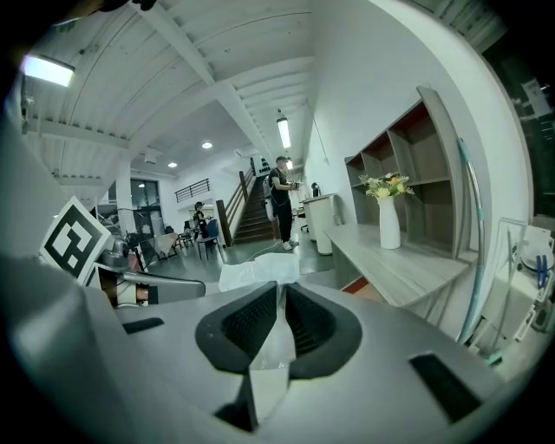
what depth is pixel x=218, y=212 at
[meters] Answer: 3.21
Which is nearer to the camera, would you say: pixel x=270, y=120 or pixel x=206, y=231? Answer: pixel x=270, y=120
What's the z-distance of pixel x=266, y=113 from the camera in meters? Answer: 2.09
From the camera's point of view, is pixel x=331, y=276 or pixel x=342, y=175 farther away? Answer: pixel x=342, y=175
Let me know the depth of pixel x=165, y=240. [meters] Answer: 3.20
